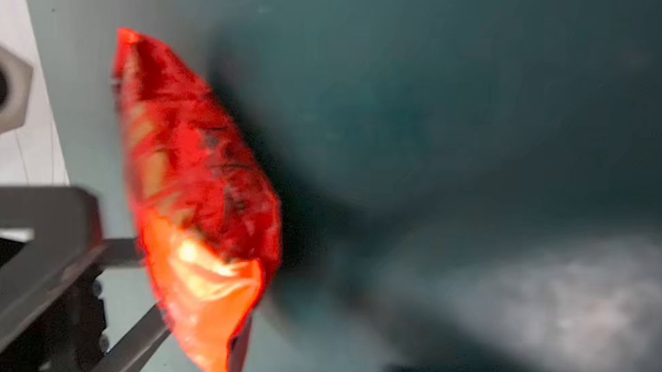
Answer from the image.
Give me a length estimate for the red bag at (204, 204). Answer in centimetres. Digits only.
8.1
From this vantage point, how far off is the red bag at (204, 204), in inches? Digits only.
4.0
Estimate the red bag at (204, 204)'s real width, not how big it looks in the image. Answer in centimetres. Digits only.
3.4
